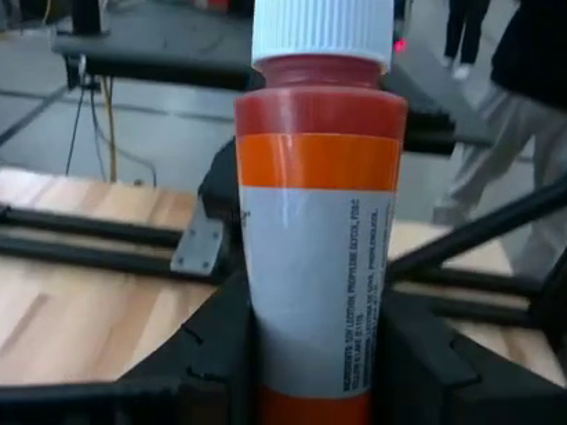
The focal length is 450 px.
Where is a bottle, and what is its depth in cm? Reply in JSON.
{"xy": [319, 123], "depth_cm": 7.3}
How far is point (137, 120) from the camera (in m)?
2.702
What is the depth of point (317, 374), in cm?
7.9
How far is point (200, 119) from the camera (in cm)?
278.8
